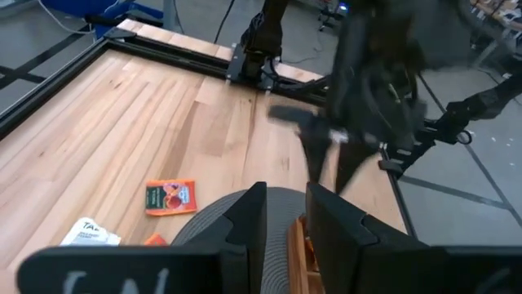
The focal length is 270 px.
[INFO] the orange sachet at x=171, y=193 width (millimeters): 75
